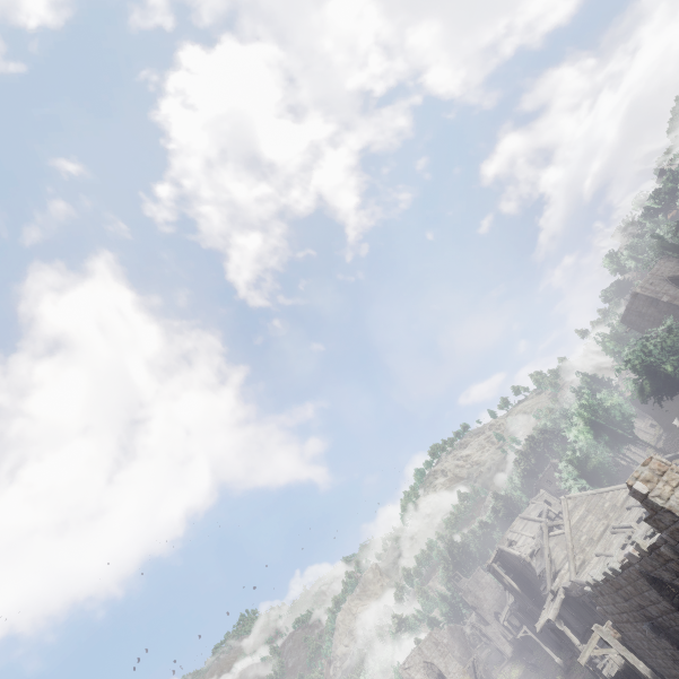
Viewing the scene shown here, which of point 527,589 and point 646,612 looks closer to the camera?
point 646,612

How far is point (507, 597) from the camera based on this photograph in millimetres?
58731

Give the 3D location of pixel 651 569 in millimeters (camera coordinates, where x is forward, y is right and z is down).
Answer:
(11809, 10273, 7607)

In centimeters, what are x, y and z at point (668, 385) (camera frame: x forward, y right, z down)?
(2669, 2432, 347)

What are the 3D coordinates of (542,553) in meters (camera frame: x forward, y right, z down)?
(33.42, 18.96, 19.94)

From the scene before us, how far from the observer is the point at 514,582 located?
148 ft

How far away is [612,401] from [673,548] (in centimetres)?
3305

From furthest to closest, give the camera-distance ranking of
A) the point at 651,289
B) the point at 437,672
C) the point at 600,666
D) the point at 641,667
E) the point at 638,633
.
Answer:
1. the point at 437,672
2. the point at 651,289
3. the point at 600,666
4. the point at 638,633
5. the point at 641,667

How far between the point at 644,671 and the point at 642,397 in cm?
2103

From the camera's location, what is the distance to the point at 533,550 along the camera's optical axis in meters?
38.9

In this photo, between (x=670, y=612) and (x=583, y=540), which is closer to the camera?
(x=670, y=612)

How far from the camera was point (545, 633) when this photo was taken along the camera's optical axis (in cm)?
4338

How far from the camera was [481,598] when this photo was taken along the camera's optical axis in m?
65.3

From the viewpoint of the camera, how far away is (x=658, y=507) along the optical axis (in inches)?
369

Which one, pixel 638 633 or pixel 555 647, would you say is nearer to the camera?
pixel 638 633

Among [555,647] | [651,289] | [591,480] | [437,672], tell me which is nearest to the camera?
[651,289]

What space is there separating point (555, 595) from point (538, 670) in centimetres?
2567

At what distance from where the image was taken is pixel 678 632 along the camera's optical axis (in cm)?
1306

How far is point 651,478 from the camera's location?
9.65 m

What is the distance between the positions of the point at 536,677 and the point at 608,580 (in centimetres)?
4475

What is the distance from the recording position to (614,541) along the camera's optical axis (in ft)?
75.9

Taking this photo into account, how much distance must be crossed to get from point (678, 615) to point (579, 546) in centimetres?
1380

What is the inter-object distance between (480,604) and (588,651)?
2577 inches
